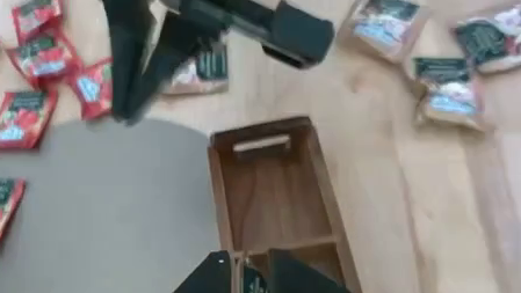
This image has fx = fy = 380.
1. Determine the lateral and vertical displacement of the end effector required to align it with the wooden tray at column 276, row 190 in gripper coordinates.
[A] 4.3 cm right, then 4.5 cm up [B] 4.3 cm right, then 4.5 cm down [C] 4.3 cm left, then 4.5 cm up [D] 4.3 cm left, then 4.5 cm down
B
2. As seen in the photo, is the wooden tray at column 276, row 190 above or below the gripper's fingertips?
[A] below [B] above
B
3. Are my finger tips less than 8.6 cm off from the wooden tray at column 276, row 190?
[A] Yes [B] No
B
